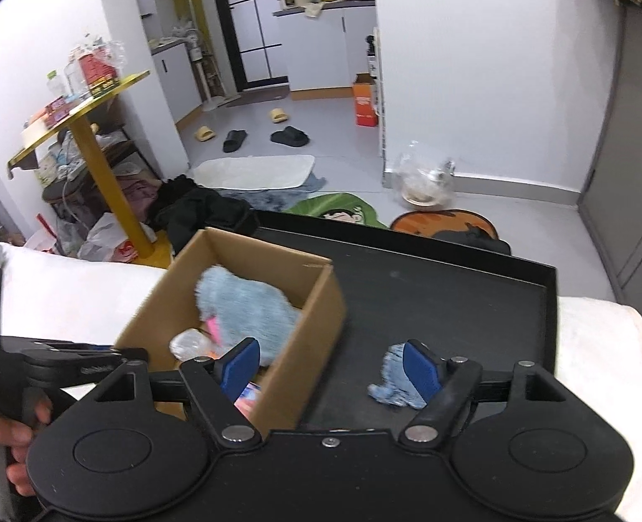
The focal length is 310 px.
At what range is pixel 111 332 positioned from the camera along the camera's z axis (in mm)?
358

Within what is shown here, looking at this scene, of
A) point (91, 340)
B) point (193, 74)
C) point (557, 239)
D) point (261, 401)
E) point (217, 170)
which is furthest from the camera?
point (193, 74)

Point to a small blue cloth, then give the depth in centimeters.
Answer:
(391, 380), 26.0 centimeters

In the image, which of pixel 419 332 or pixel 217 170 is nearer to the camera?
pixel 419 332

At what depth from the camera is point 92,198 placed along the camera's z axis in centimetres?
105.6

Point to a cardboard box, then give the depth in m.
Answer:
(314, 328), 0.236 m

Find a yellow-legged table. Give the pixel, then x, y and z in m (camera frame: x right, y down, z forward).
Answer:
[101, 160], at (-0.730, -0.335, 0.800)

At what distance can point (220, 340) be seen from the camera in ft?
0.86

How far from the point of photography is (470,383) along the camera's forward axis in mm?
75

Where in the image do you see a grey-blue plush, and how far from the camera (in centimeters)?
(243, 298), 26.6 centimeters

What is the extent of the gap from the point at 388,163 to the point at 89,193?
1256 mm

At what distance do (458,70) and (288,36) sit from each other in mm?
1520

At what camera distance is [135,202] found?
1228 millimetres

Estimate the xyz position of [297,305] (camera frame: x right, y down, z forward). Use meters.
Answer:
(-0.024, 0.045, 0.315)

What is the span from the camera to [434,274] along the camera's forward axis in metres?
0.34

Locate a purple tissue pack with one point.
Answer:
(249, 396)

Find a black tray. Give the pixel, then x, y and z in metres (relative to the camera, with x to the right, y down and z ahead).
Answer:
(426, 286), at (0.117, 0.028, 0.329)

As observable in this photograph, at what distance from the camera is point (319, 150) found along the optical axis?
1513mm

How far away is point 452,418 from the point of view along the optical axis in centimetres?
6.0

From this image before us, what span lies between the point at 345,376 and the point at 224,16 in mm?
3041

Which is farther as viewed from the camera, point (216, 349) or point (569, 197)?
point (569, 197)

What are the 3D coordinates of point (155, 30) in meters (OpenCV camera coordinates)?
(-1.410, -1.949, 1.793)

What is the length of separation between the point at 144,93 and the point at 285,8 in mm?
1227
